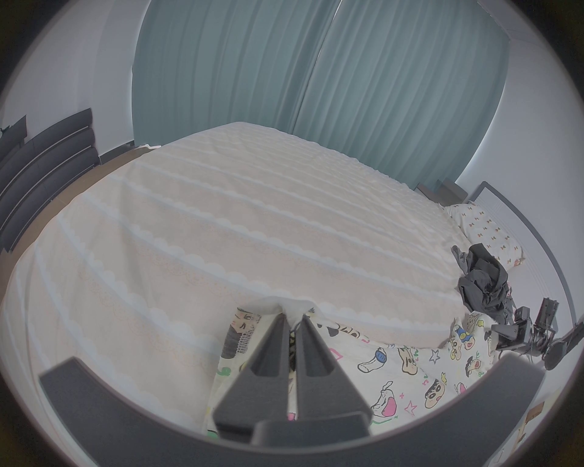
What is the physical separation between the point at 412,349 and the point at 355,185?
508mm

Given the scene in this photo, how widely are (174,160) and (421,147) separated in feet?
5.37

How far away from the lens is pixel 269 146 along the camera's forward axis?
0.57m

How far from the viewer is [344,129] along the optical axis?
101.5 centimetres

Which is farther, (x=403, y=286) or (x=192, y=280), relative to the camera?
(x=403, y=286)

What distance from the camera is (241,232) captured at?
0.23 m

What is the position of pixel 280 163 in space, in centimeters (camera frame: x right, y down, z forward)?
(-3.3, -21.5, 46.0)

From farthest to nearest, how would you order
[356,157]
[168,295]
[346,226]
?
[356,157] → [346,226] → [168,295]

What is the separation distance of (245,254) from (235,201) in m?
0.12

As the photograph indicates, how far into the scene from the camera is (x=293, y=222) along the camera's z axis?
27.7 cm

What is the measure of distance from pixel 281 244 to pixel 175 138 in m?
1.71

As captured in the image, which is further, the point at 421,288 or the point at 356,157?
the point at 356,157

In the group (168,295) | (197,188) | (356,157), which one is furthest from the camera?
(356,157)

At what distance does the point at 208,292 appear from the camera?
15.3cm

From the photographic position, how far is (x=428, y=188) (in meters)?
1.29

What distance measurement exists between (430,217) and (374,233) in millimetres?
575

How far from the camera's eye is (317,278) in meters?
0.21

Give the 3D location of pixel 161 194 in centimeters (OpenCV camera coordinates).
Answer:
(-23.4, -7.1, 22.9)

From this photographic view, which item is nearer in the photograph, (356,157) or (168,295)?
(168,295)

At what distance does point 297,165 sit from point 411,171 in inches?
51.10

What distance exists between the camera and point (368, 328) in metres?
0.17

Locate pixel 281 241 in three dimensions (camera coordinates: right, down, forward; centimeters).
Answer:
(-1.4, 1.2, 23.8)

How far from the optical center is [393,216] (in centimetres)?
45.0
